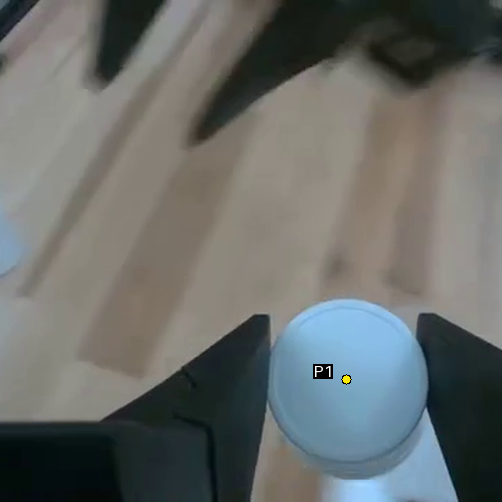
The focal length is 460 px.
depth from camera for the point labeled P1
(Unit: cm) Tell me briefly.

Estimated at 9.5 cm.

